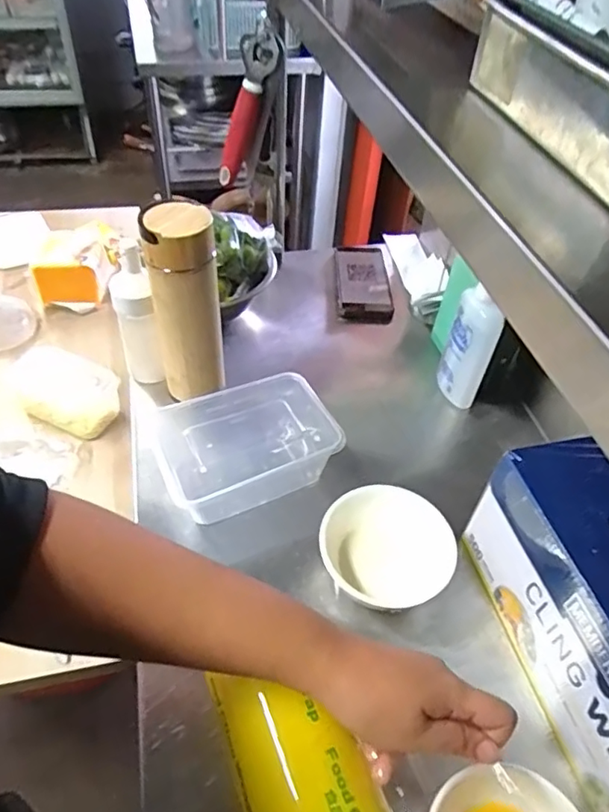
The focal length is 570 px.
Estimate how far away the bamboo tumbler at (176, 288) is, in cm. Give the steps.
Edge pixels: (172, 200), (198, 396)
Actual size across the view ~ 21.1 cm
Size in pixels = sqrt((198 - 172)**2 + (396 - 200)**2) = 198 px
Depth = focal length * actual size / size in pixels = 570 * 21.1 / 198 = 60.7 cm
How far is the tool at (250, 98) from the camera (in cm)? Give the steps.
Edge pixels: (256, 31), (230, 185)
Actual size across the view ~ 18.3 cm
Size in pixels = sqrt((256 - 230)**2 + (185 - 31)**2) = 156 px
Depth = focal length * actual size / size in pixels = 570 * 18.3 / 156 = 66.9 cm
